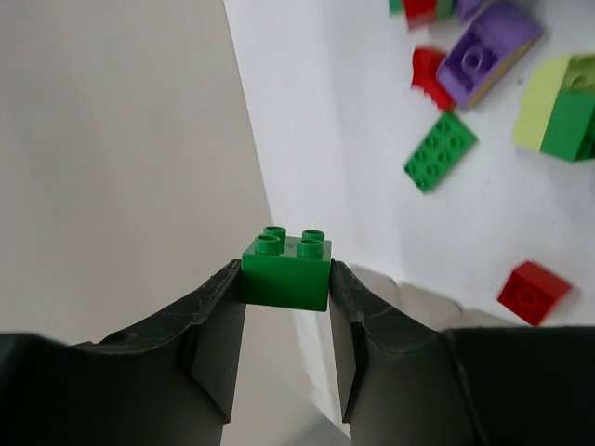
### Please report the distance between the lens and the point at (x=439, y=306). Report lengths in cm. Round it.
33 cm

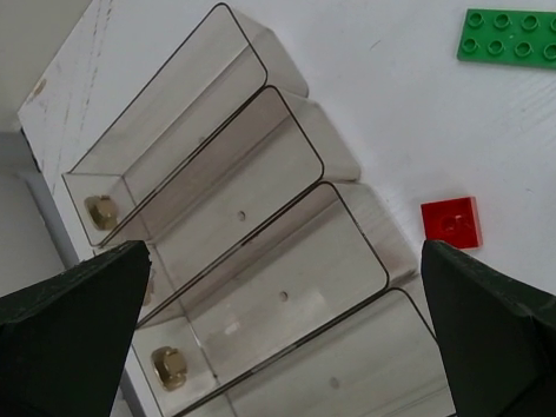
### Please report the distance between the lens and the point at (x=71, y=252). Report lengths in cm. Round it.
64 cm

